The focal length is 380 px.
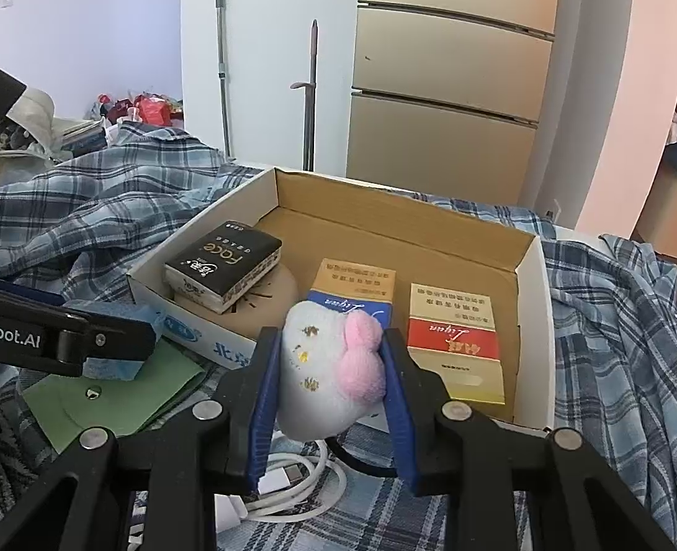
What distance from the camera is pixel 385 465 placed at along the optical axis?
0.174m

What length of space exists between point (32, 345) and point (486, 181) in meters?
1.085

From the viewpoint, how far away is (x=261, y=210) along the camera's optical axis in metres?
0.330

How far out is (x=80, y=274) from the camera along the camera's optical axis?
235 mm

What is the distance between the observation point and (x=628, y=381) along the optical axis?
0.196 meters

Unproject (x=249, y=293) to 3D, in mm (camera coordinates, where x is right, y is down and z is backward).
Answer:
(-54, 11, -231)

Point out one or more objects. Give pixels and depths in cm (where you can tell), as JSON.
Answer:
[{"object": "white cable", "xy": [290, 484]}, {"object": "black tissue pack", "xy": [222, 267], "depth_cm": 21.5}, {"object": "box", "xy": [535, 323], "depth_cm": 22.3}]

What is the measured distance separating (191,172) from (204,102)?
146.5 centimetres

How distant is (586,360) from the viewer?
225 millimetres

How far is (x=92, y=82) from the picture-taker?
217.9 cm

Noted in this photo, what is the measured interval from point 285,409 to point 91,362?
0.415 ft

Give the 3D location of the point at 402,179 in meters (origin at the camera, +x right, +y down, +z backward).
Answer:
(0.186, -0.274, -1.070)

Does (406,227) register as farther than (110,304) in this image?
Yes

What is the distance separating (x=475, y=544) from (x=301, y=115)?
1.671m

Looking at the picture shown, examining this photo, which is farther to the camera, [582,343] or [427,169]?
[427,169]

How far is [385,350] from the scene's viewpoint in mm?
111

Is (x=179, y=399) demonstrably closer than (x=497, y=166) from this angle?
Yes

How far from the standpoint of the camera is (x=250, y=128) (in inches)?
64.01
